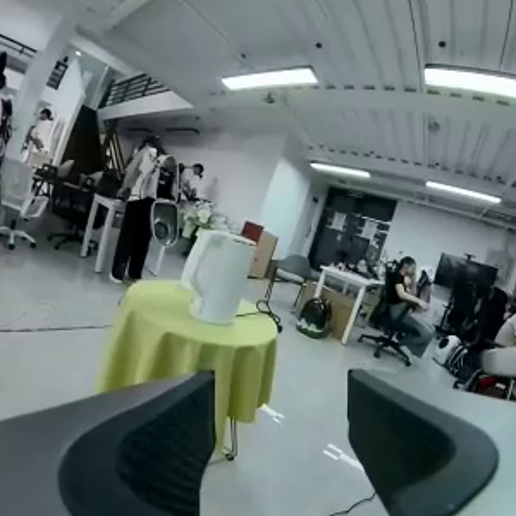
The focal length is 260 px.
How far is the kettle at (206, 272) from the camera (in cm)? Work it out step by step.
Real size ≈ 17.5 cm
Opposite edges: (184, 265), (244, 285)
Size in the image = √((244 - 184)² + (285 - 265)²) = 63 px
Distance from the camera = focal length · real size / size in the image = 260 · 17.5 / 63 = 72.2 cm
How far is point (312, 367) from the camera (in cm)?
199.0
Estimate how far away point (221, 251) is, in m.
0.682
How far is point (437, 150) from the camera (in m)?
3.255
